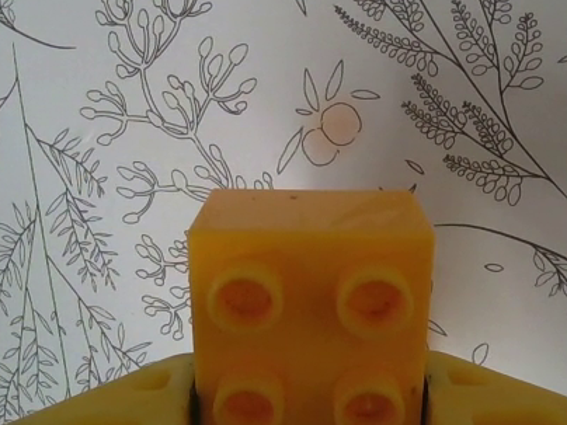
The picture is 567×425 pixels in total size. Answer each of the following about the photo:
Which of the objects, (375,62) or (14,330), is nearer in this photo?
(375,62)

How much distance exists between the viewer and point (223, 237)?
2.88 inches

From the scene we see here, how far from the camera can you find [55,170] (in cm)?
16.5

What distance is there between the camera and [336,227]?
0.242 ft

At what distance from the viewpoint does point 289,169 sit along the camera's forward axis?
0.465 ft

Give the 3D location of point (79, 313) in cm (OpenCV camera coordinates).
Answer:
(-6.2, 3.0, 17.0)

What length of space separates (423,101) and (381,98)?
1.0 cm

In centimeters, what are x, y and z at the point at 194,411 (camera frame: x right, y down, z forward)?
(-1.2, 2.8, 7.9)

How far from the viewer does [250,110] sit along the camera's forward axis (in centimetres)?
14.2

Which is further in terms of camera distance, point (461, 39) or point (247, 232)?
point (461, 39)

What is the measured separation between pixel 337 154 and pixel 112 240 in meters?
0.071

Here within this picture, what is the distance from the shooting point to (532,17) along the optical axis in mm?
118

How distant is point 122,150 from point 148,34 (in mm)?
33

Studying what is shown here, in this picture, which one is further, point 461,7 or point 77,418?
point 461,7

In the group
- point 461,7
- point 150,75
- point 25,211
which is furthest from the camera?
point 25,211

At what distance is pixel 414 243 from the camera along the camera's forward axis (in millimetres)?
72

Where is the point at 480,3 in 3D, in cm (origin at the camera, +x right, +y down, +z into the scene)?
(4.5, -4.8, 12.1)

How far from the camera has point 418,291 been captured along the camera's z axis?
7.4 cm

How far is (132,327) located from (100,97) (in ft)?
0.221

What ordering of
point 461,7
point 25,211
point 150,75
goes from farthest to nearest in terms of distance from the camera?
1. point 25,211
2. point 150,75
3. point 461,7

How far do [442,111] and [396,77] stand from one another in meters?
0.014

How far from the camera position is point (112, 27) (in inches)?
5.95

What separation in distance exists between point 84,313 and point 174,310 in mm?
31
